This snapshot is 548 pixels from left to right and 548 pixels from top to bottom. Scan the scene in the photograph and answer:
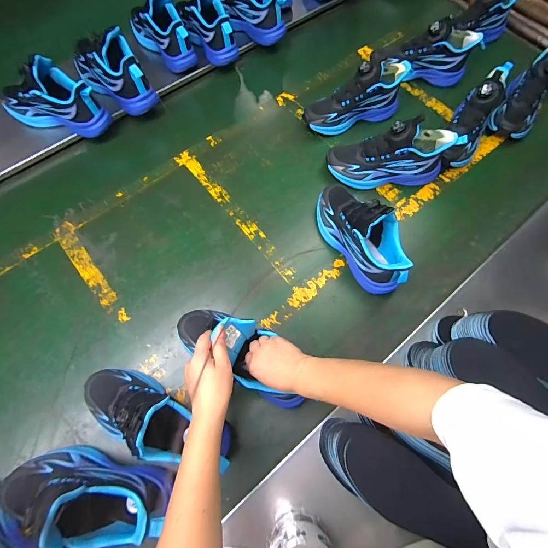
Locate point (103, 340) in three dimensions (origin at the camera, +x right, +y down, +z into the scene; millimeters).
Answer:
(-298, 117, 547)

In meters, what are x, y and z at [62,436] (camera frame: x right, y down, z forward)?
(-0.339, 0.259, 0.500)

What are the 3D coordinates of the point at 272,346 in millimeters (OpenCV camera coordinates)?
(-2, 102, 438)

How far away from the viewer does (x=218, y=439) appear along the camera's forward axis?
0.362 m

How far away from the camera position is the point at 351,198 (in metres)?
0.612

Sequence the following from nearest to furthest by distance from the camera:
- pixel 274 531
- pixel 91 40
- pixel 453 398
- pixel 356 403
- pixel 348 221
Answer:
pixel 453 398 → pixel 356 403 → pixel 274 531 → pixel 348 221 → pixel 91 40

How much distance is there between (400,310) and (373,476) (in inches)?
11.56

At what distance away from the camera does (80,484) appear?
1.260 ft

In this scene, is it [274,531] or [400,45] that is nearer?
[274,531]

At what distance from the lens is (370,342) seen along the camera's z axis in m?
0.560

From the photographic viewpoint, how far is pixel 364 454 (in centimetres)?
39.6

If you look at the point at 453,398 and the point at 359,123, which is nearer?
the point at 453,398

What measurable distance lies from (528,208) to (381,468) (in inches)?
25.11

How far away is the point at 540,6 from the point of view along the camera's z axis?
3.118 feet

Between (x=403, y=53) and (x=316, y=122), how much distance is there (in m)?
0.319

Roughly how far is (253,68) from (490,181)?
26.35 inches

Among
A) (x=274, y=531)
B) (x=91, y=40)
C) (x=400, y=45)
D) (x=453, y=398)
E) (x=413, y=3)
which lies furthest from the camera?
(x=413, y=3)

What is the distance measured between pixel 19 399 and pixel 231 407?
35.0 centimetres

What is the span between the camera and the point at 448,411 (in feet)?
0.841

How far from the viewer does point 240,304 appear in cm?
60.0

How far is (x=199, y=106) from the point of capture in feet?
2.683

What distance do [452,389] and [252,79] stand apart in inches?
35.39

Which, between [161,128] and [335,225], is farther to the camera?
[161,128]
